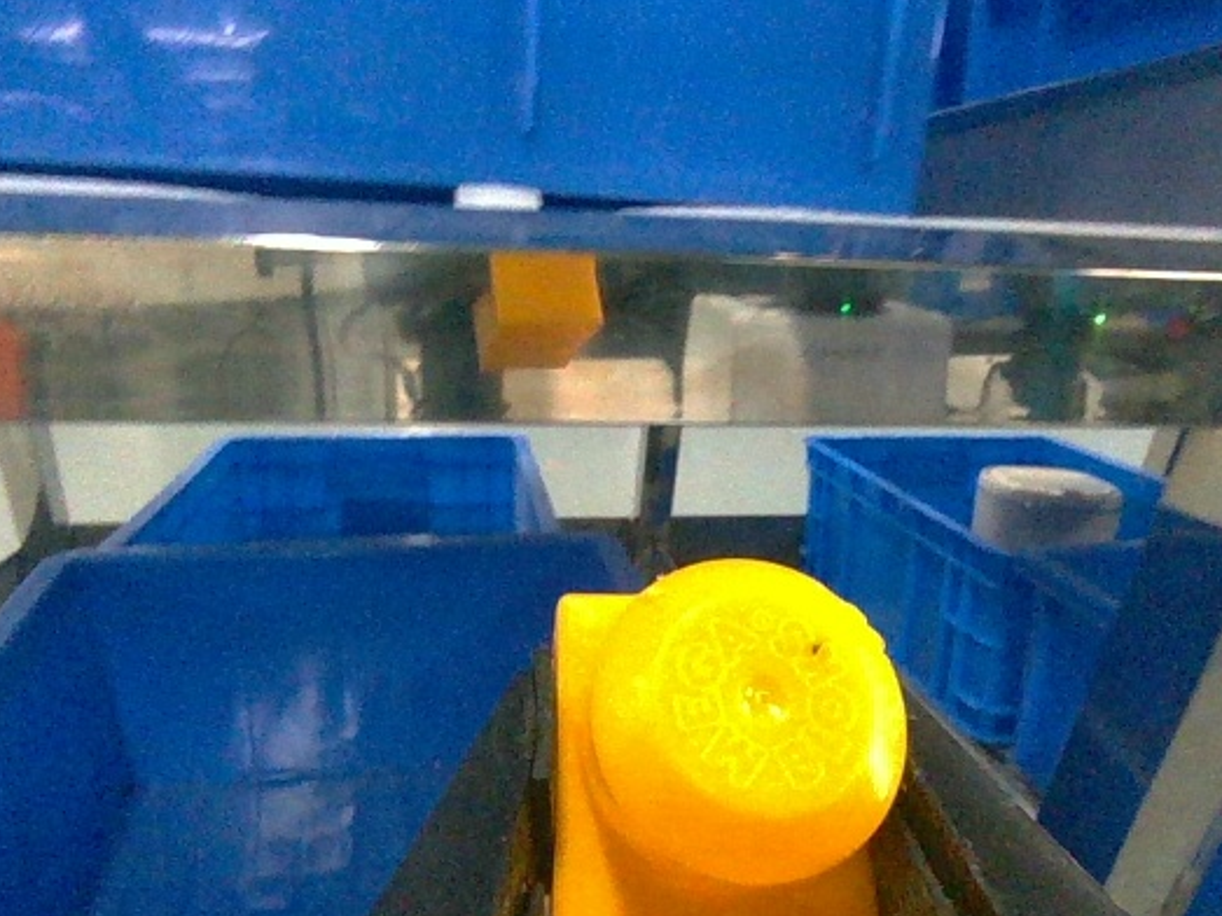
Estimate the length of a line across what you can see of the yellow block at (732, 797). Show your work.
Actual size ~ 2.6 cm
Opposite edges: (557, 797), (893, 797)
Size in the image = 893 - 557 = 336 px
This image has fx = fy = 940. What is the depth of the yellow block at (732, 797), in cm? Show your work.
Distance from the camera = focal length * actual size / size in the image = 940 * 2.6 / 336 = 7.3 cm
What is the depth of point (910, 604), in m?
0.88
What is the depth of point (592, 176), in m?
0.26
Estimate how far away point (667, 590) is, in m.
0.08
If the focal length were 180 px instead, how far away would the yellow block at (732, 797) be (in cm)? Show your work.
Distance from the camera = focal length * actual size / size in the image = 180 * 2.6 / 336 = 1.4 cm
